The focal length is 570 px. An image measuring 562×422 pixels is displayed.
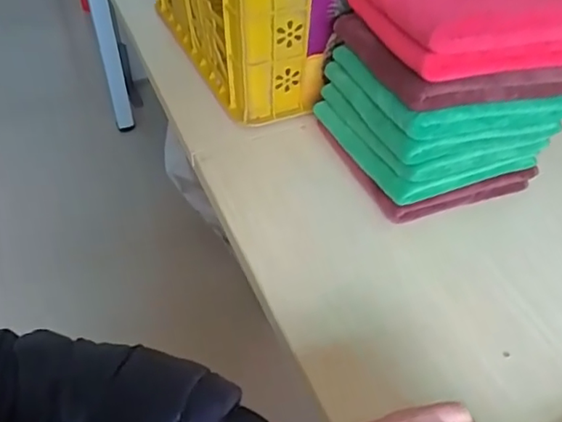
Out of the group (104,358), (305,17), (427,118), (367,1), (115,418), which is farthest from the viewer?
(305,17)

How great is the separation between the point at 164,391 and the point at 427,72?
322 mm

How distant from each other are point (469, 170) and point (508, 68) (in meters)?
0.111

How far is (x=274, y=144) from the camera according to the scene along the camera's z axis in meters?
0.687

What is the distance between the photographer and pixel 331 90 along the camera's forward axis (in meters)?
0.637

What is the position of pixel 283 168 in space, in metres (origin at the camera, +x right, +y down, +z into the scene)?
(0.003, -0.050, 0.670)

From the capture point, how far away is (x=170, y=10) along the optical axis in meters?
0.921

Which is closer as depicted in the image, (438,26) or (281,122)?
(438,26)

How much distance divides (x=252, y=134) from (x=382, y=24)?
0.760ft

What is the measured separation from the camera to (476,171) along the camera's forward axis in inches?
22.41

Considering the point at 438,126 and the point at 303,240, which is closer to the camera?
the point at 438,126

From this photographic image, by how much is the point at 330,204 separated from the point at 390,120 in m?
0.138

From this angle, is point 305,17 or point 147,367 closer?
point 147,367

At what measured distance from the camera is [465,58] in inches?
18.33

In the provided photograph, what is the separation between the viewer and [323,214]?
638mm

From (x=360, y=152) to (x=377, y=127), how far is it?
0.045 m

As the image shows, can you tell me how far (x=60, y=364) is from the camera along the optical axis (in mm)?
336

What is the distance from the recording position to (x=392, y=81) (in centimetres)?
52.0

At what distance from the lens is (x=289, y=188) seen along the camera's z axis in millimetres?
659

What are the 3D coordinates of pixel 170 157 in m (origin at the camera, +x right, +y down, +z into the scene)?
(-0.338, -0.162, 1.716)

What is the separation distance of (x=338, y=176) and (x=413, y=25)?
20.6cm

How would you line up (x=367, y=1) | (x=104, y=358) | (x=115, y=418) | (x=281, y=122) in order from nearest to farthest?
(x=115, y=418), (x=104, y=358), (x=367, y=1), (x=281, y=122)

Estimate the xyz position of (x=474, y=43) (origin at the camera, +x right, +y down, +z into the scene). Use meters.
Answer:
(0.155, -0.135, 0.459)
